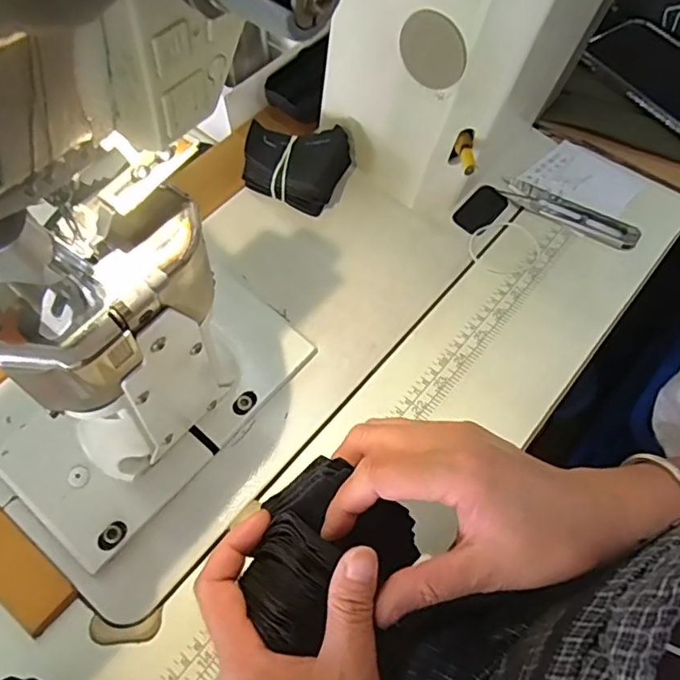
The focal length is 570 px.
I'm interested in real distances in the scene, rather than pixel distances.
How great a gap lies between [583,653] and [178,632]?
22.1 cm

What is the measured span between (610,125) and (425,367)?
0.298m

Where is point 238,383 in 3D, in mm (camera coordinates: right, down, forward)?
(-69, 29, 382)

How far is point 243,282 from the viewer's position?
424 millimetres

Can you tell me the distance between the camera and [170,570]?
33.7 centimetres

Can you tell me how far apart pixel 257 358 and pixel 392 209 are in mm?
176

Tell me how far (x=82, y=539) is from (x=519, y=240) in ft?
1.258

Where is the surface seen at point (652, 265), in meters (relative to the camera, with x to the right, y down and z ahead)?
(0.240, -0.057, 0.448)

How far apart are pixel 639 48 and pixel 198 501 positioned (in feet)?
1.859

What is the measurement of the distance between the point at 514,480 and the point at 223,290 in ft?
0.802

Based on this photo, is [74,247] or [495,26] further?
[495,26]

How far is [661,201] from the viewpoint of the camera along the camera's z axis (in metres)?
0.488

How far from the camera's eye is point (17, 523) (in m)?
0.338

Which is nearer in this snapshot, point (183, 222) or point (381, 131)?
point (183, 222)

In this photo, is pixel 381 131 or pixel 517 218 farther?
pixel 517 218

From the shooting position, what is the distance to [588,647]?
0.212 m

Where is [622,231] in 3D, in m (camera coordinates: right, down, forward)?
(0.225, -0.086, 0.463)

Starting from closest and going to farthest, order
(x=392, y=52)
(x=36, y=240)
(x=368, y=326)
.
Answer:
(x=36, y=240) → (x=392, y=52) → (x=368, y=326)

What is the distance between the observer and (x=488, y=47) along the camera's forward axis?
341 millimetres

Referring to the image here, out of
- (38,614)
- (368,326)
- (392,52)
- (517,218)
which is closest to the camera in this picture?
(38,614)

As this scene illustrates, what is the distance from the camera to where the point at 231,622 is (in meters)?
0.249

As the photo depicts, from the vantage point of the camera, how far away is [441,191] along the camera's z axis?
1.571 ft

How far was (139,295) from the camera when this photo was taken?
0.726 feet
